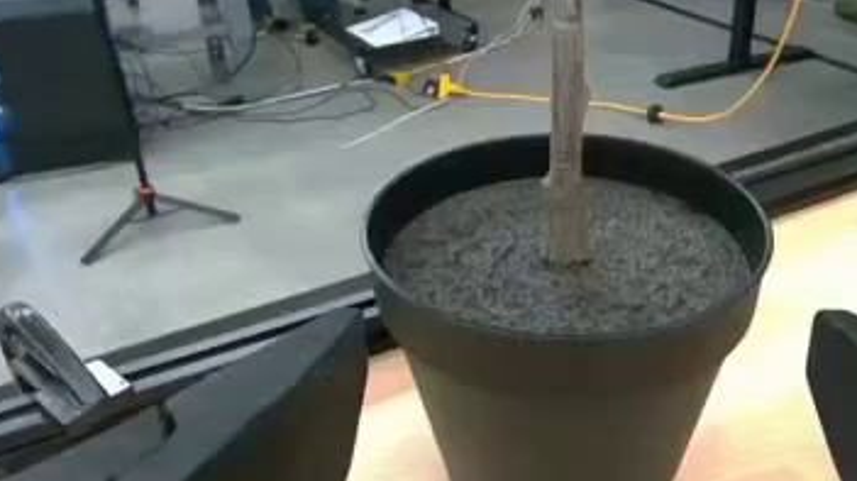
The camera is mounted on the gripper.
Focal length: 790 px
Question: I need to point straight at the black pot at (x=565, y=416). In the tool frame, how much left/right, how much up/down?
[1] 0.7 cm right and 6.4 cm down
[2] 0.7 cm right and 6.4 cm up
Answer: [1]

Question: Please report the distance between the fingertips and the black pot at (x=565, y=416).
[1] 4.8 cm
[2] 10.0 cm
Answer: [2]

